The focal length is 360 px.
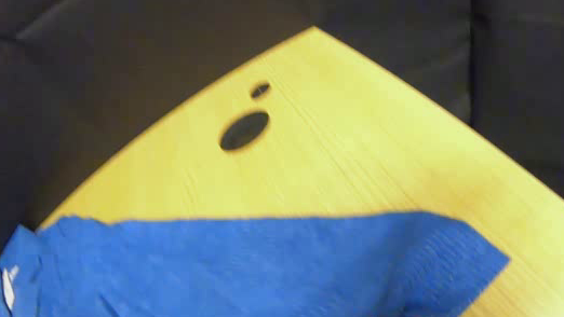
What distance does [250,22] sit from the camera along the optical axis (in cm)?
41.5

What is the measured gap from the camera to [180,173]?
33.8cm

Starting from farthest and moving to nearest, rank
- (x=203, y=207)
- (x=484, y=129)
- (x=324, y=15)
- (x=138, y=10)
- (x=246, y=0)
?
1. (x=484, y=129)
2. (x=324, y=15)
3. (x=246, y=0)
4. (x=138, y=10)
5. (x=203, y=207)

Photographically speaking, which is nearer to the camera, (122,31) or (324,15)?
(122,31)

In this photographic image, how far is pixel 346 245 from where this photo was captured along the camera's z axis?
20.3 centimetres

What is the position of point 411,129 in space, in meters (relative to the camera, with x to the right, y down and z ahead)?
(0.097, -0.026, 0.248)

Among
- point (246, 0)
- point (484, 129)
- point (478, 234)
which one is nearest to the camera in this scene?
point (478, 234)

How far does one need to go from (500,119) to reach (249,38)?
1.666 ft

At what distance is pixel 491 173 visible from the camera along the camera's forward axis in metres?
0.194

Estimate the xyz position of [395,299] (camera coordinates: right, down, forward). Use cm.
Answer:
(5.3, 8.0, 15.2)

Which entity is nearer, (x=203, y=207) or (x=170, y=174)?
(x=203, y=207)

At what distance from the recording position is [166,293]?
0.239m

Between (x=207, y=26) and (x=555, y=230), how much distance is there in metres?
0.426

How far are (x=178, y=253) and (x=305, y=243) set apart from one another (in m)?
0.113

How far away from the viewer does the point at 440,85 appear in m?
0.612

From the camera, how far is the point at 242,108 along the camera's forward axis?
0.373 m

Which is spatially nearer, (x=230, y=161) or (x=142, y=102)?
(x=230, y=161)

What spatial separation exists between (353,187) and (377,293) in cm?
8.8

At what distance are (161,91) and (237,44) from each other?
118 millimetres

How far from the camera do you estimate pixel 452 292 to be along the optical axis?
0.470ft

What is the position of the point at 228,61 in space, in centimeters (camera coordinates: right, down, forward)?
(-7.8, -14.4, 44.5)

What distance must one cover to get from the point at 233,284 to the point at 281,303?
40mm

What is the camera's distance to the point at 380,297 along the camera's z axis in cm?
16.6
